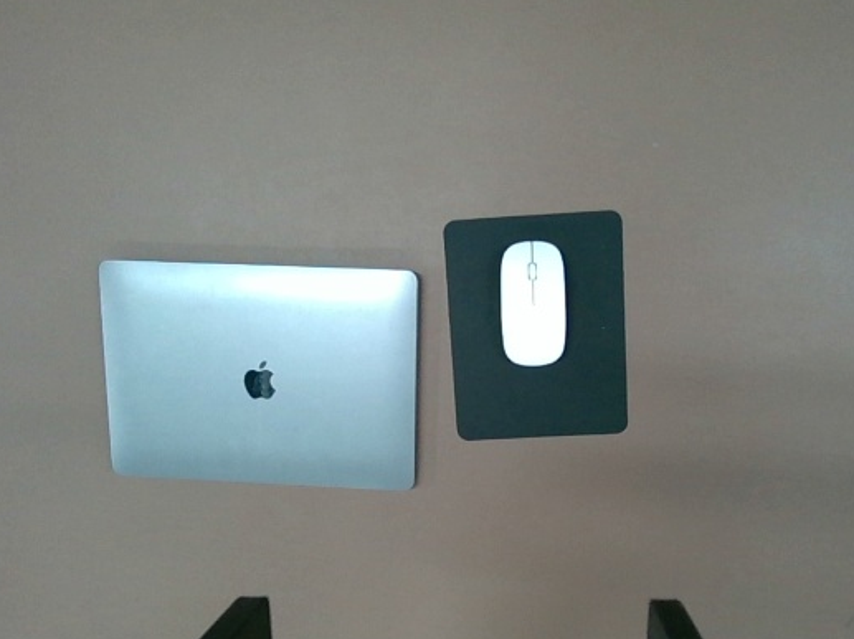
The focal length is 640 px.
How far does the mouse sit from the gripper fingertips? No need to be exact.
45 cm
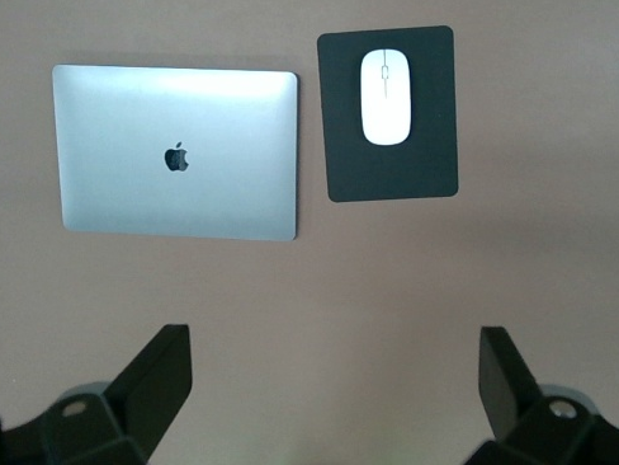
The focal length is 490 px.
How far does the mouse sit from the gripper fingertips? No need to be exact.
45 cm
